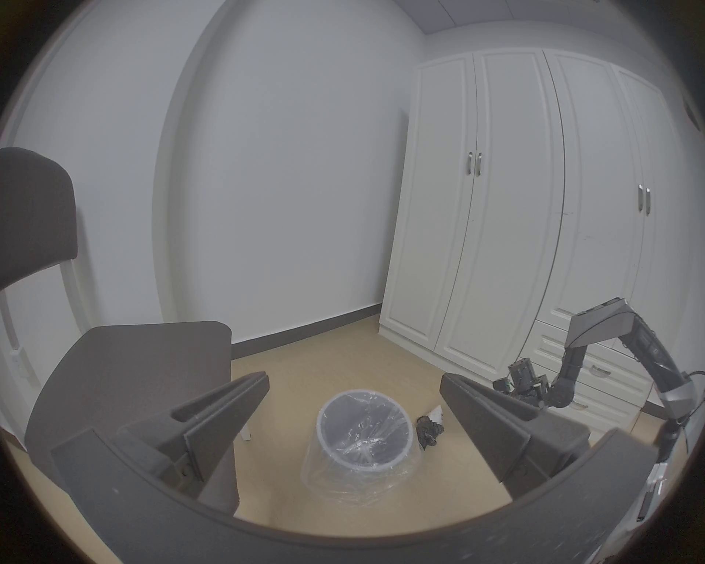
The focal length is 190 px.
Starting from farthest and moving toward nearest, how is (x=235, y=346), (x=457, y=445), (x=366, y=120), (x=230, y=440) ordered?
(x=366, y=120) → (x=235, y=346) → (x=457, y=445) → (x=230, y=440)

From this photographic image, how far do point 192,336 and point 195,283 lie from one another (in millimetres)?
466

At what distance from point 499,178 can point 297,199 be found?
91.3 centimetres

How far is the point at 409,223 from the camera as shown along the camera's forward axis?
99.7cm

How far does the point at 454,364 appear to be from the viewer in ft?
2.911

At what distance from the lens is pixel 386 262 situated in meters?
1.418

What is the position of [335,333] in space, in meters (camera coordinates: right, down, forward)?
(-0.114, 0.329, 1.212)

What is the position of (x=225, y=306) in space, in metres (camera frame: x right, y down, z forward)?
(-0.551, 0.103, 0.727)

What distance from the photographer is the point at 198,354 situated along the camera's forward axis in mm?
252

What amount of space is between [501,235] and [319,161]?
2.970 feet

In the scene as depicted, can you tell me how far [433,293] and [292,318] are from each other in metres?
0.756

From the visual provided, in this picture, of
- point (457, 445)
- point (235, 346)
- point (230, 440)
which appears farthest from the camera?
point (235, 346)

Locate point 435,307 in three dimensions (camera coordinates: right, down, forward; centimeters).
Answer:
(42.9, 12.7, 93.9)

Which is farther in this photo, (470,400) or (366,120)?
(366,120)

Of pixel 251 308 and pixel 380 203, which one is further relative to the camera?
pixel 380 203

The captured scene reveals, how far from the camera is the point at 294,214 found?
2.743ft

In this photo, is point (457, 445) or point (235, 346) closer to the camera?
point (457, 445)

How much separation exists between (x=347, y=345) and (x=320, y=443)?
30.78 inches

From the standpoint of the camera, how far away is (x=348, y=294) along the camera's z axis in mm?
1230

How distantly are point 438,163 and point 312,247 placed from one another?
0.781 meters

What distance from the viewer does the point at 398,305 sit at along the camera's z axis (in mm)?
1111

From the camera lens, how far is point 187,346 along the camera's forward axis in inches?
10.26

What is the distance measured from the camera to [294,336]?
40.65 inches
